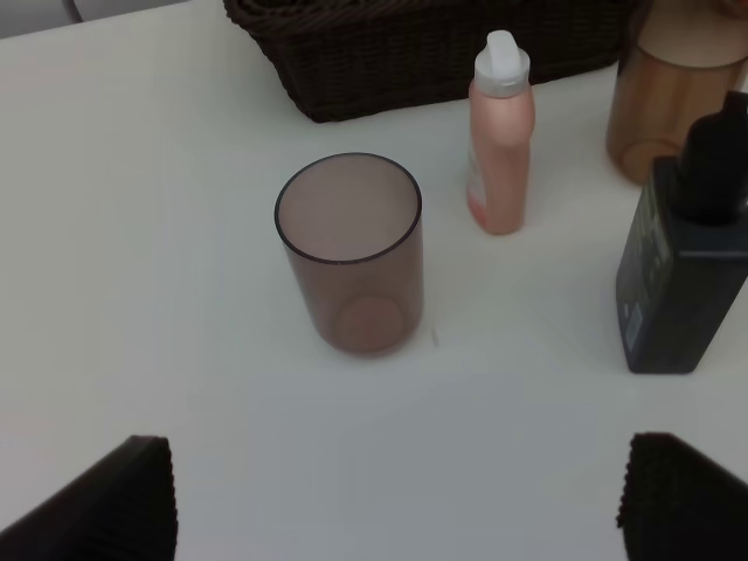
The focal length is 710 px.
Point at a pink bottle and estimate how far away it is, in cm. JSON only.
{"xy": [499, 142], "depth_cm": 38.5}
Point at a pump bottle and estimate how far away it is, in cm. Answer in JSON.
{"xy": [685, 274], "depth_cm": 31.0}
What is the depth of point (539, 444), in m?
0.376
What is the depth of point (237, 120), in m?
0.529
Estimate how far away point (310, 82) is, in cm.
47.7
